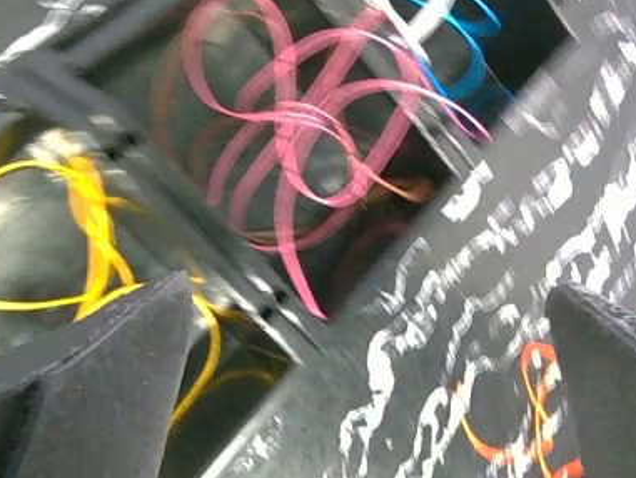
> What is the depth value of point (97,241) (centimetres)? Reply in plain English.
32.4cm or so.
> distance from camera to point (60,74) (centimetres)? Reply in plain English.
Approximately 27.5cm.
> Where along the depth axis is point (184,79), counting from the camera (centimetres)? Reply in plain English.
Looks like 34.3cm.
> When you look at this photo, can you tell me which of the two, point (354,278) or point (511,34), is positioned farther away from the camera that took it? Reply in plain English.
Farther: point (511,34)
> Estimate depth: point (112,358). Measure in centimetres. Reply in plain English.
10.1cm from the camera.
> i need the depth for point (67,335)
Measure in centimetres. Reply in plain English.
About 10.1cm from the camera.
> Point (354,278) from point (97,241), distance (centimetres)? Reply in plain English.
They're about 12.5cm apart.
